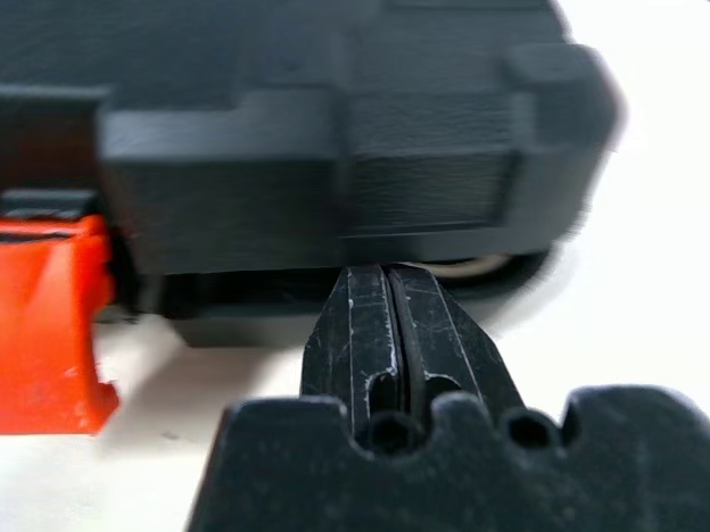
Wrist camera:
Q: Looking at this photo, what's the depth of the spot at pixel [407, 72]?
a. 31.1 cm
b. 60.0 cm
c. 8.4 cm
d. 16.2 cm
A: c
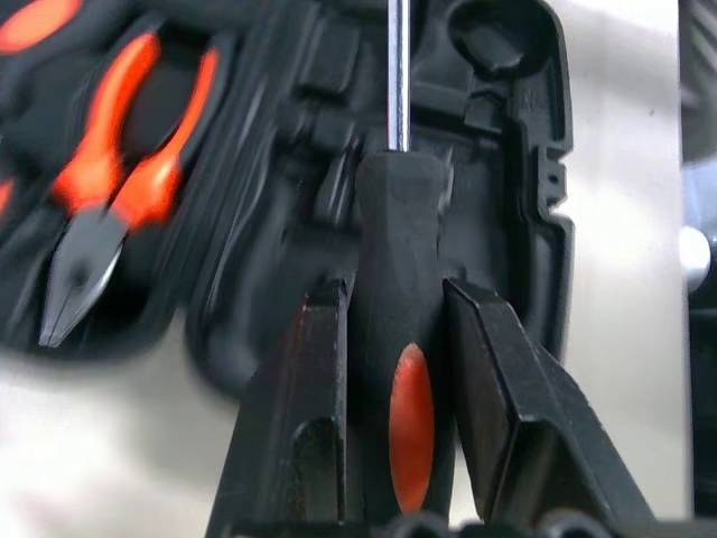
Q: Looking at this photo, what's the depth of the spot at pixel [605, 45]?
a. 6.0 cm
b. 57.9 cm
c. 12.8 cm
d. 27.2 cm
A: d
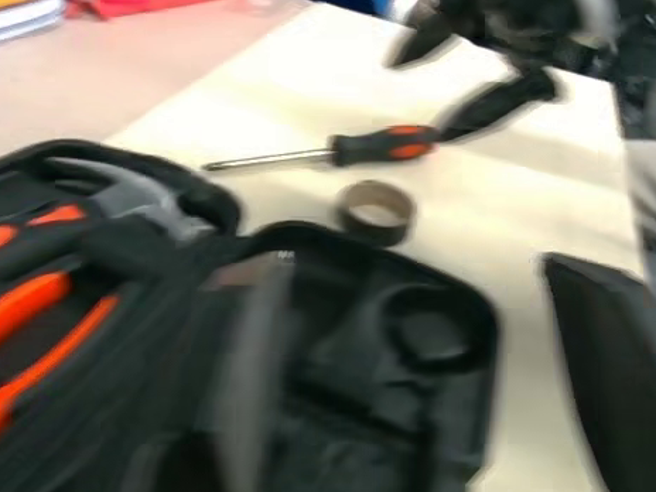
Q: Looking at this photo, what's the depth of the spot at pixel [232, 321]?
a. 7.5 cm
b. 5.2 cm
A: a
